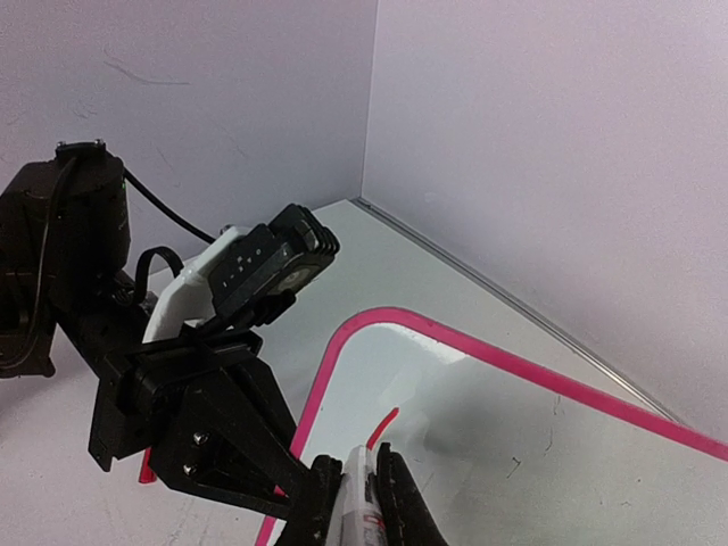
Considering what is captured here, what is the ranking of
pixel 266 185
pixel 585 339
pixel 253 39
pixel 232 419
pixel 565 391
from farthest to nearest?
pixel 266 185, pixel 585 339, pixel 253 39, pixel 232 419, pixel 565 391

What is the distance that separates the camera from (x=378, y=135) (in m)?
0.662

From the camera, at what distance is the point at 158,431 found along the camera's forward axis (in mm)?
147

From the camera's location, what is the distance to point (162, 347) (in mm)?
156

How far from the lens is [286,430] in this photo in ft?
0.539

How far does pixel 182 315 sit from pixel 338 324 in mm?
320

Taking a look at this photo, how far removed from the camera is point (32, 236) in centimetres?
14.7

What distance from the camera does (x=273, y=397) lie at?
177 mm

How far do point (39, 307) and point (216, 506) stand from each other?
0.744 ft

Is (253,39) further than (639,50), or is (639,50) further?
(253,39)

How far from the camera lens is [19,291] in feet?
0.521

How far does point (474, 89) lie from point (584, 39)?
0.568ft

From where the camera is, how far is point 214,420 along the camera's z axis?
5.70 inches

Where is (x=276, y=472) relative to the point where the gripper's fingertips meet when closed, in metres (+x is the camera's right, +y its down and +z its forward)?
(-0.035, 0.030, 0.050)

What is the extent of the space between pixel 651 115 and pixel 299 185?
0.531 meters

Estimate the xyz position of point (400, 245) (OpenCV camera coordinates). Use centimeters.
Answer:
(7.1, -4.5, 61.7)

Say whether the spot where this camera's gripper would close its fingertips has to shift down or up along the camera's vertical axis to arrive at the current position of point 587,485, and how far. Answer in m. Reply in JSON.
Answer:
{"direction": "down", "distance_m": 0.023}

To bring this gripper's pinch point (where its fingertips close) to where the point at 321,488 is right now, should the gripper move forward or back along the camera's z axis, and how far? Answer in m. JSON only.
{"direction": "back", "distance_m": 0.019}

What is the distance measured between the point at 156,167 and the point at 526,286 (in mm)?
546

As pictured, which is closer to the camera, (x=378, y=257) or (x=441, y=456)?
(x=441, y=456)

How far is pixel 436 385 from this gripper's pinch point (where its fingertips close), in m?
0.050

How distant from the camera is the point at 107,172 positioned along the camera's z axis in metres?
0.163

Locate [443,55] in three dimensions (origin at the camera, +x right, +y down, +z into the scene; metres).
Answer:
(0.125, -0.313, 0.493)

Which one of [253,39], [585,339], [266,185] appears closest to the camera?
[253,39]

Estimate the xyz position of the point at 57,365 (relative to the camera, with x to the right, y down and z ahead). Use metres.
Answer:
(-0.366, 0.113, 0.375)

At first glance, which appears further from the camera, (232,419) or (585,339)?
(585,339)

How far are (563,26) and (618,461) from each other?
1.488 feet
